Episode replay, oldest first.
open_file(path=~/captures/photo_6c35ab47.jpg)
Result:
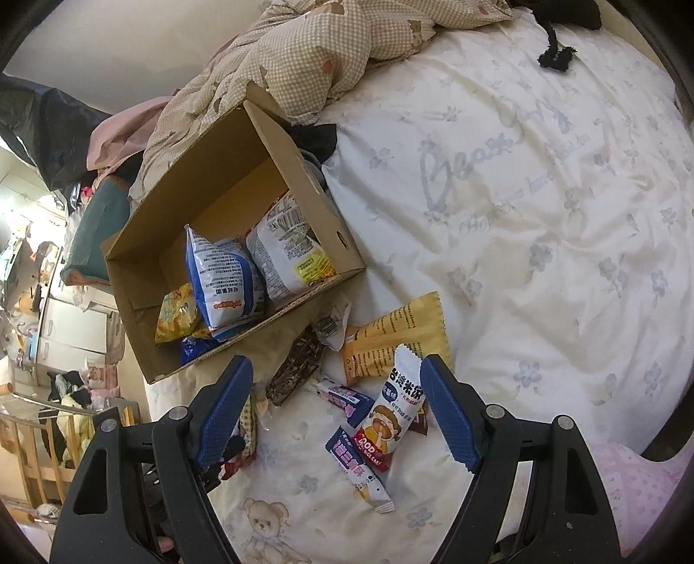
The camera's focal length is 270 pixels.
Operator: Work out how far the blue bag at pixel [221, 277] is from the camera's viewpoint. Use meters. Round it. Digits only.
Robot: 0.22
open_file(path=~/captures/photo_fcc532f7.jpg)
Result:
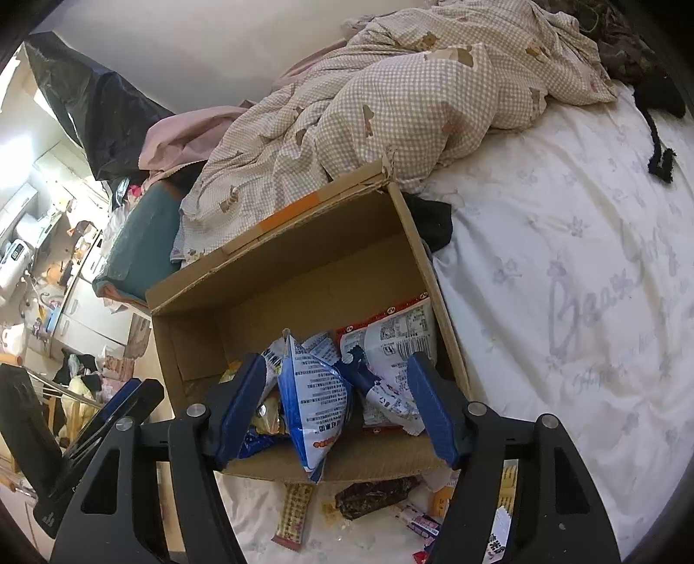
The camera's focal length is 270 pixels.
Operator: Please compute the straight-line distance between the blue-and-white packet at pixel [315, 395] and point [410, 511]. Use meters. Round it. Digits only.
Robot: 0.15
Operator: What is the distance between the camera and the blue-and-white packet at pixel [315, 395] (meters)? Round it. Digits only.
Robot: 0.18
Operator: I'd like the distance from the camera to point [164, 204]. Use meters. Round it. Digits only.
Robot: 0.69
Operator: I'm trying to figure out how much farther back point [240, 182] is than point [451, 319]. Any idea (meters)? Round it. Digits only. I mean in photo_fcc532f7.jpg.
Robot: 0.31
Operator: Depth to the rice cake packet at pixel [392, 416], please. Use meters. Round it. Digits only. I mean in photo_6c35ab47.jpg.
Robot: 0.17
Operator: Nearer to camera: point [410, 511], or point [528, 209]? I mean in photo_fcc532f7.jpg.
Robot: point [410, 511]
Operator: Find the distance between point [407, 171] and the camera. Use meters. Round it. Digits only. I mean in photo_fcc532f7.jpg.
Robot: 0.32
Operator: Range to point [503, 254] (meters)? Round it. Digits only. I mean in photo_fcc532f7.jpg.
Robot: 0.23
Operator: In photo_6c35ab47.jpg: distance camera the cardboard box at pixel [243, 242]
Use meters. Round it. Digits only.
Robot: 0.30
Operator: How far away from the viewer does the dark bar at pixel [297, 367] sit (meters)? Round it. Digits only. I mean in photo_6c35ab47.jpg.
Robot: 0.25
